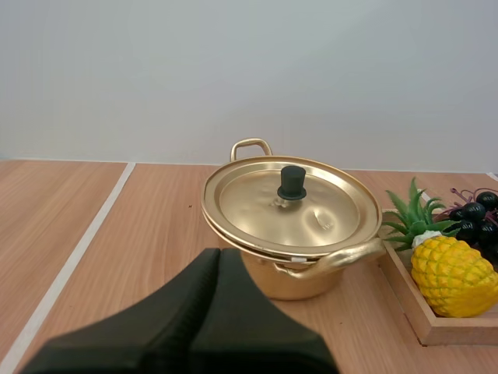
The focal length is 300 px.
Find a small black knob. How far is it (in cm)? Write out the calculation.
Location: (293, 183)
Edges: (291, 165), (291, 199)
Span in the image = 199 - 165 = 34 px
True span ≈ 3.2 cm
Distance = focal length × true span / span in the image = 300 × 3.2 / 34 = 28.2 cm
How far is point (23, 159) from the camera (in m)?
0.469
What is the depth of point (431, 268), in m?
0.248
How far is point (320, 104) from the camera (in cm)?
44.9
